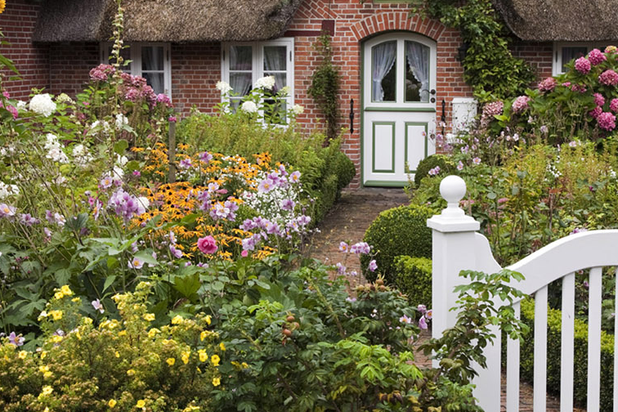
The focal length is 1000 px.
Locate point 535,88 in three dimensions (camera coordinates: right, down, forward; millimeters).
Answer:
(3027, -1571, 13284)

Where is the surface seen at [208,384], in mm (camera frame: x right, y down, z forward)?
(-320, 566, 3186)

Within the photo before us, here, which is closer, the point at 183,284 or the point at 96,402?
the point at 96,402

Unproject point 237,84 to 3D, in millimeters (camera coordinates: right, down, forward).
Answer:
(-1014, -1723, 14172)

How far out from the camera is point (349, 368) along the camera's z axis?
3306 millimetres

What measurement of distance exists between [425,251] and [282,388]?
13.7 ft

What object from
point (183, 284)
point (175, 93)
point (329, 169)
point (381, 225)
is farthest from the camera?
point (175, 93)

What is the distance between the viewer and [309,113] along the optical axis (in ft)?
45.7

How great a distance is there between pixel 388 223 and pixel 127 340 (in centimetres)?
477

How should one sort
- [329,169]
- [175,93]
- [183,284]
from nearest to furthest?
[183,284] < [329,169] < [175,93]

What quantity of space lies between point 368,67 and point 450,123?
1.41 m

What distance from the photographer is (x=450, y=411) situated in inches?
130

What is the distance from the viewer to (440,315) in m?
3.65

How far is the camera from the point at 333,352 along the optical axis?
3.35 meters

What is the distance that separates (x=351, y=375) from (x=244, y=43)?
1118 cm

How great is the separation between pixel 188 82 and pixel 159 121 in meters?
5.63

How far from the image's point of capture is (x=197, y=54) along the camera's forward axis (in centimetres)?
1422

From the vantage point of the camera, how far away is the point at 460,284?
12.0ft

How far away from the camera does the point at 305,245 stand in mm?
9096

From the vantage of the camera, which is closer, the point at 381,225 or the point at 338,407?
the point at 338,407

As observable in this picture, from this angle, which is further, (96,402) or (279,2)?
(279,2)

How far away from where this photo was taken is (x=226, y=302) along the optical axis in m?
3.64

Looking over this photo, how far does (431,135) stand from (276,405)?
10205 millimetres
